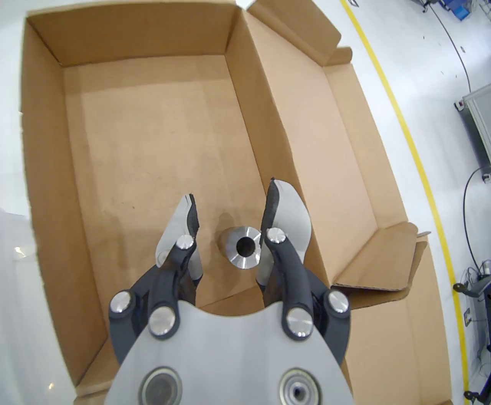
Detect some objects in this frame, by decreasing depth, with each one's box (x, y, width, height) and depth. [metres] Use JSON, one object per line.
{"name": "brown cardboard box", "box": [21, 0, 398, 396], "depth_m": 0.209}
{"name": "metal cylinder", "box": [218, 226, 43, 43], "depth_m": 0.168}

